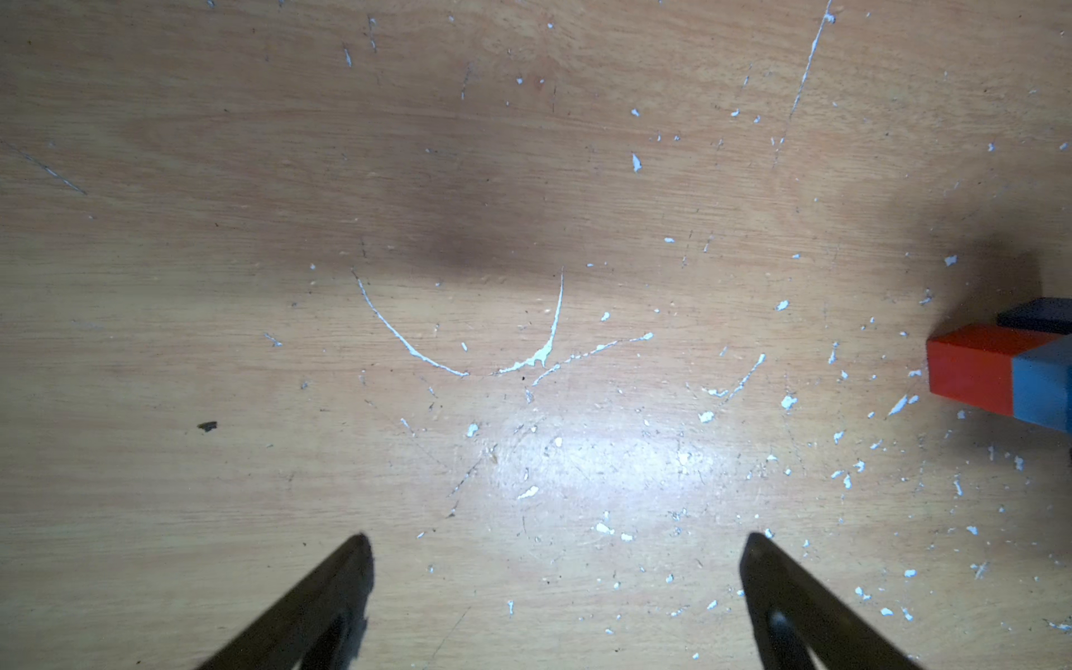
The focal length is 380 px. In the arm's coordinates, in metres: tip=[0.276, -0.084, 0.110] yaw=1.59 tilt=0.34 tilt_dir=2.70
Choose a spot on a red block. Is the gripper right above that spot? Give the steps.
Red block: pixel (969, 357)
Where the gripper would land: (511, 404)
Offset right in the image ≈ 0.251 m
Offset up in the image ≈ 0.020 m
Image right, in the arm's axes = (cos(yaw), sin(yaw)) = (cos(1.59), sin(1.59)) = (-0.019, 1.000)
Image up, in the arm's axes = (-sin(yaw), cos(yaw)) = (-1.000, -0.019)
Move = offset right × image right + offset up × image up = 0.251 × (-0.019, 1.000) + 0.020 × (-1.000, -0.019) = (-0.025, 0.251) m
New position = tip + move = (0.276, -0.084) + (-0.025, 0.251) = (0.251, 0.167) m
Distance to move = √((-0.025)² + 0.251²) = 0.252 m
Lined up (within 0.02 m)? 0.252 ≥ 0.02, so no
